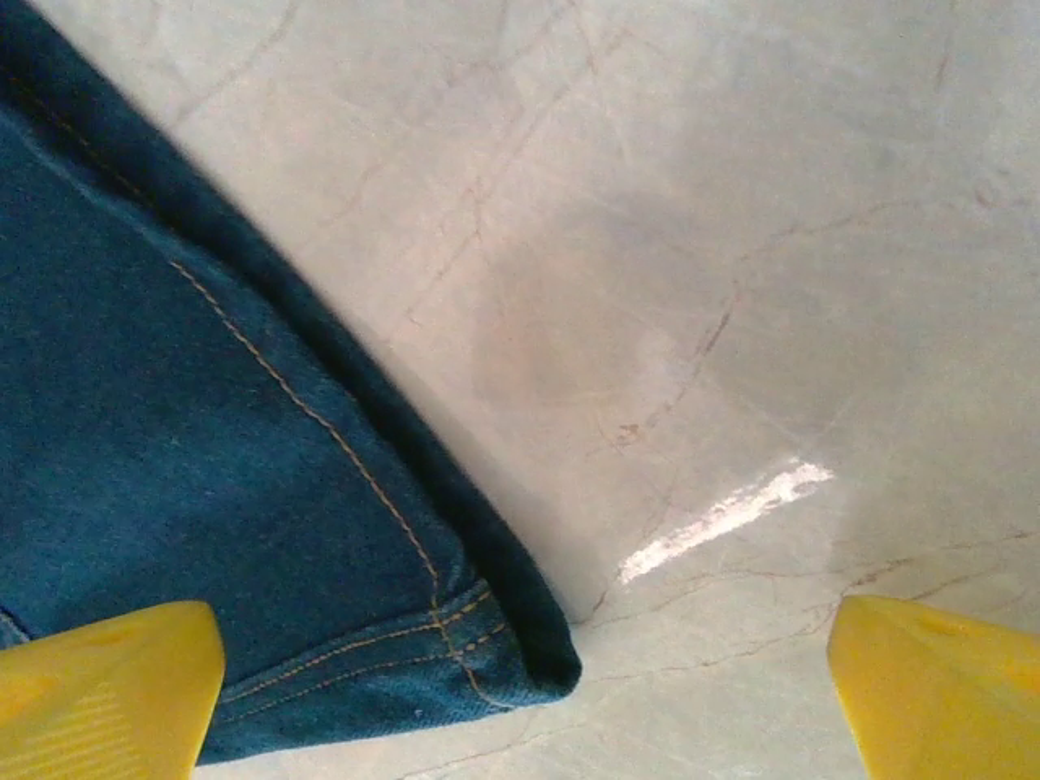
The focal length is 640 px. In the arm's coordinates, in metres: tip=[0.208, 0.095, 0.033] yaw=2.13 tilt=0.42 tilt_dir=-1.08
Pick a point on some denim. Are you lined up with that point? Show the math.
Denim: at (207, 446)
Where the gripper would land: (578, 534)
Error right in the picture ~ -0.085 m
Error up in the picture ~ 0.002 m
Picture right, in the arm's axes = (cos(yaw), sin(yaw)) = (cos(2.13), sin(2.13)) = (-0.531, 0.848)
Picture up, in the arm's axes = (-sin(yaw), cos(yaw)) = (-0.848, -0.531)
Move = error right * picture right + error up * picture up = -0.085 * (-0.531, 0.848) + 0.002 * (-0.848, -0.531) = (0.043, -0.073) m
New position = tip + move = (0.208, 0.095) + (0.043, -0.073) = (0.251, 0.022) m
Distance to move = sqrt(0.043**2 + (-0.073)**2) = 0.085 m
Lined up (within 0.02 m)? 0.085 >= 0.02, so no
